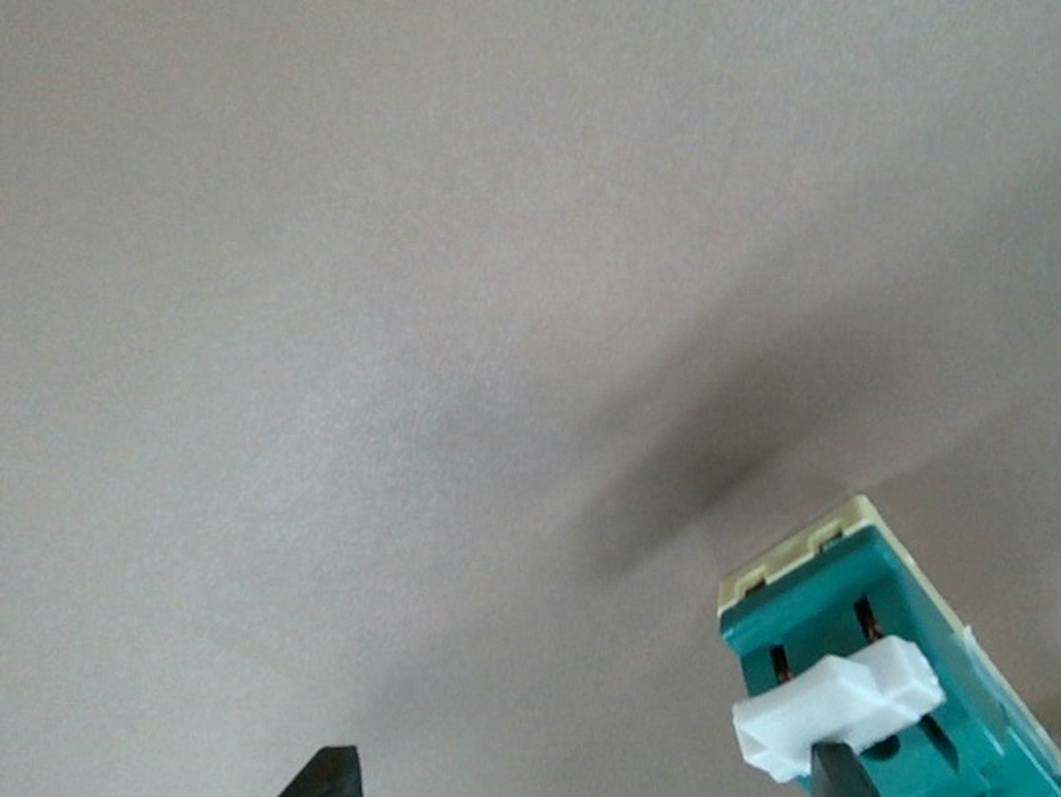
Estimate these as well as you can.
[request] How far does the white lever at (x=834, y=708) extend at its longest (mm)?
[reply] ~42 mm
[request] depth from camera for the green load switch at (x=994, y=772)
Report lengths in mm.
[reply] ~171 mm
